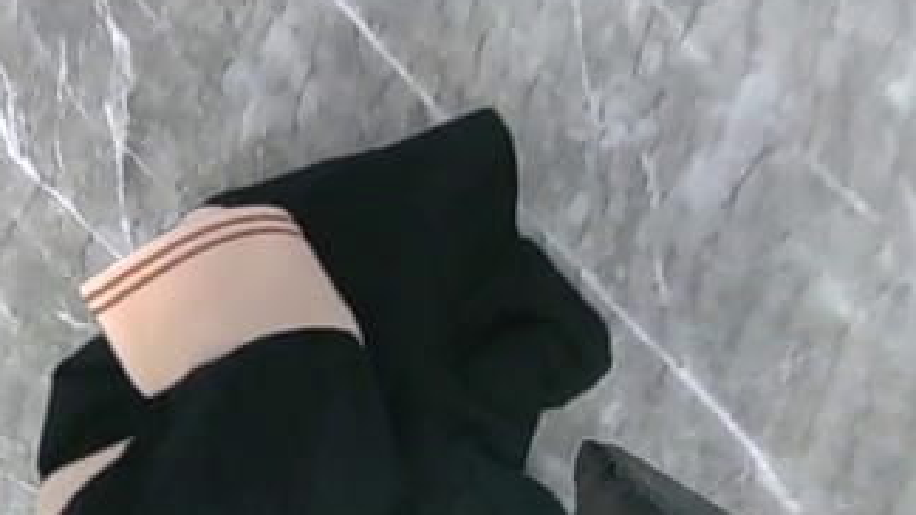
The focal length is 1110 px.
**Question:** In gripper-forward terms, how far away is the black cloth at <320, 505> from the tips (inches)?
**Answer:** 2.4 inches.

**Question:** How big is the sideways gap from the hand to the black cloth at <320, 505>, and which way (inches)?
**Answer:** Best guess: 0.3 inches to the right.

